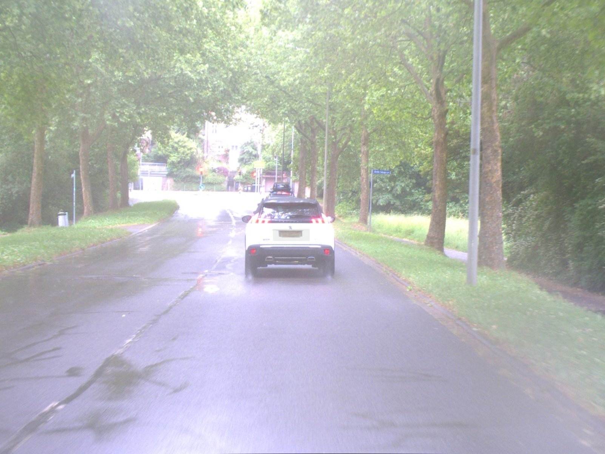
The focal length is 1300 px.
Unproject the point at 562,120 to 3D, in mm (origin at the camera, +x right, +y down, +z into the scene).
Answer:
(7945, -3237, 39469)

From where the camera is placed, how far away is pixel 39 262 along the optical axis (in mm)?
27723

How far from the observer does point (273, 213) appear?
24.5 metres

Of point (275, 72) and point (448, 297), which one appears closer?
point (448, 297)

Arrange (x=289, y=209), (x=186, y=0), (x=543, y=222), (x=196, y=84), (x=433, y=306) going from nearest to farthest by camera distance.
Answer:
(x=433, y=306) < (x=289, y=209) < (x=186, y=0) < (x=543, y=222) < (x=196, y=84)

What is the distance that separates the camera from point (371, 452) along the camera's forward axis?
7682 millimetres

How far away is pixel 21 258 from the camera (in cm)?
2642

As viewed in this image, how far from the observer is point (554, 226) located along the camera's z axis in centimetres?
4548

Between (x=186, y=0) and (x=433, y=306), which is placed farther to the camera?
(x=186, y=0)

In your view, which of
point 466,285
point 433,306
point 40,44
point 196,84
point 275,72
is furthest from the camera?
point 275,72

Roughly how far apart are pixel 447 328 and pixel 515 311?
4.54 ft

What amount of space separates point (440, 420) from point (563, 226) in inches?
1465

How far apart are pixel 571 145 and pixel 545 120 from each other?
64.0 inches

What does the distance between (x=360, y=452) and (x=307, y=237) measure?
1671cm

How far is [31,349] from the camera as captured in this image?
12516 millimetres

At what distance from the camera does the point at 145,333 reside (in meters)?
14.0

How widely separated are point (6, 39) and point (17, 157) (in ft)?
87.5

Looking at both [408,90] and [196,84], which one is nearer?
[408,90]

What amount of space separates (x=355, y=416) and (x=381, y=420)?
0.70 feet

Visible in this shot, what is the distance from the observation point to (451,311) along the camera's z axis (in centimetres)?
1739

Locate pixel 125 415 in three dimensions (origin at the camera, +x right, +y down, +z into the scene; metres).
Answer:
(-1.21, 1.28, 8.91)

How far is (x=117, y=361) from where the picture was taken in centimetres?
1165

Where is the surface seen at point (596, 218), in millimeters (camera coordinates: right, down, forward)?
(8995, -275, 39509)
